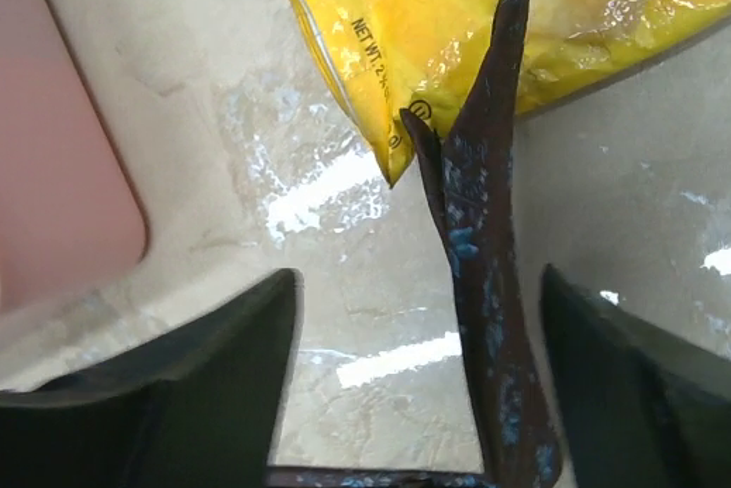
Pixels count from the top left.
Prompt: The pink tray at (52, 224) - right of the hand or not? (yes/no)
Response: No

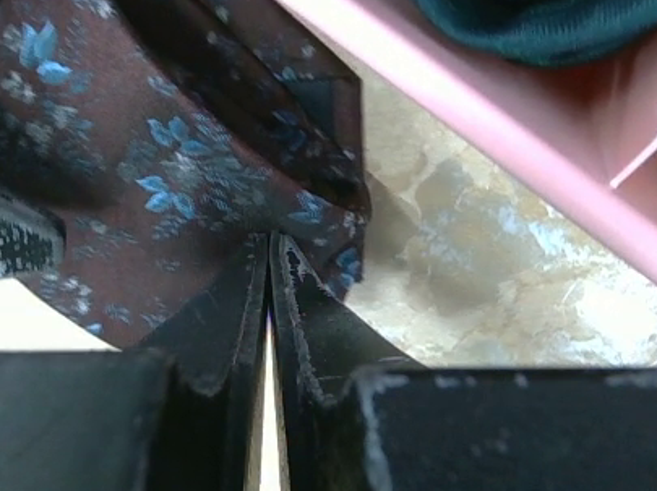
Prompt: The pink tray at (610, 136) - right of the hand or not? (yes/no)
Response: Yes

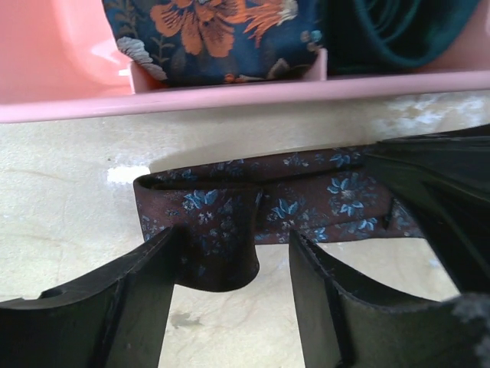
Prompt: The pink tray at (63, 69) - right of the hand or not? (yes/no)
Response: No

